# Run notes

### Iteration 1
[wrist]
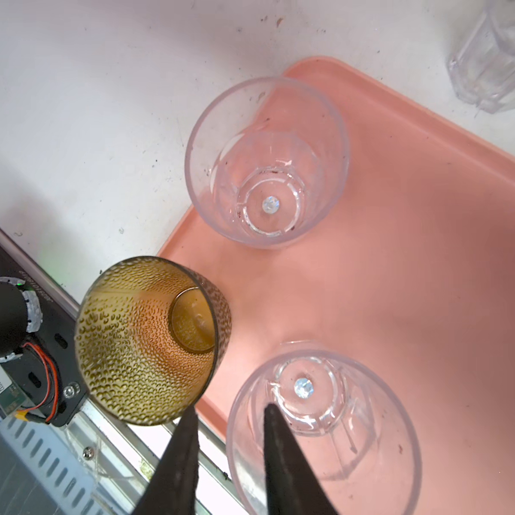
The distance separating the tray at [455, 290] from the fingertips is 20 centimeters.

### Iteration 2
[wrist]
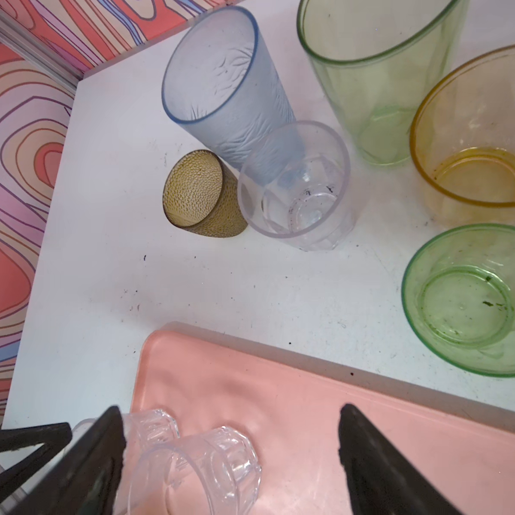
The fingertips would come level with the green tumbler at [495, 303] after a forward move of 10 centimeters.

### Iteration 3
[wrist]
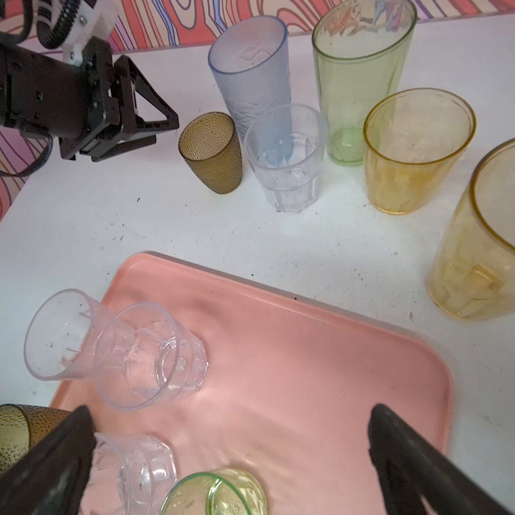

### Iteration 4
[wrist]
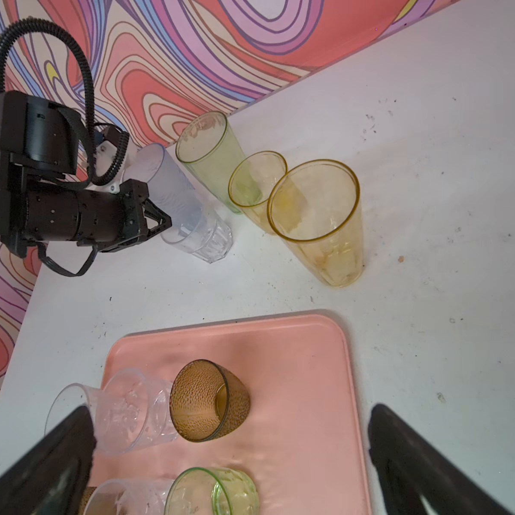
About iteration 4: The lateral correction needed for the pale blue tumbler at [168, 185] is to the left.
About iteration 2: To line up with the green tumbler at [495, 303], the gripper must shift right.
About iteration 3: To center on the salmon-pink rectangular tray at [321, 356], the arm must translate right.
